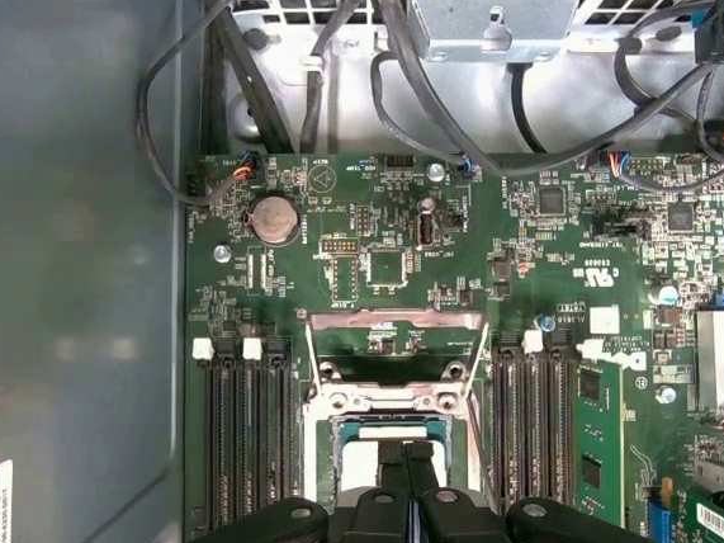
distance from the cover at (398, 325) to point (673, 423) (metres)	0.13
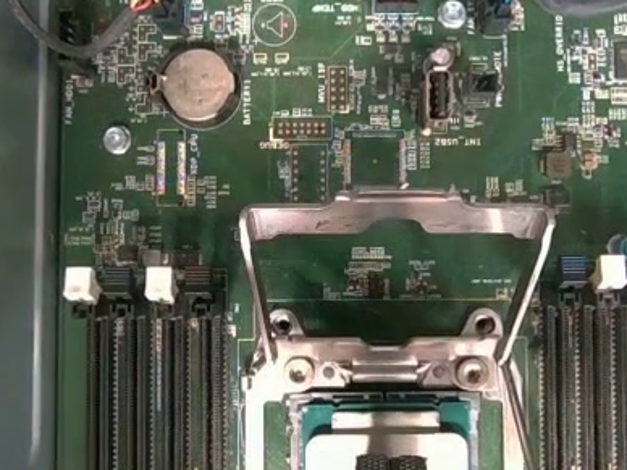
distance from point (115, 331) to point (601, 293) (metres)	0.13
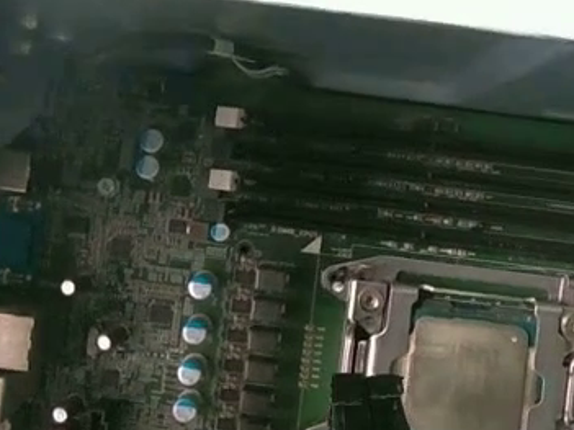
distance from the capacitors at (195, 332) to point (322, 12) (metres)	0.16
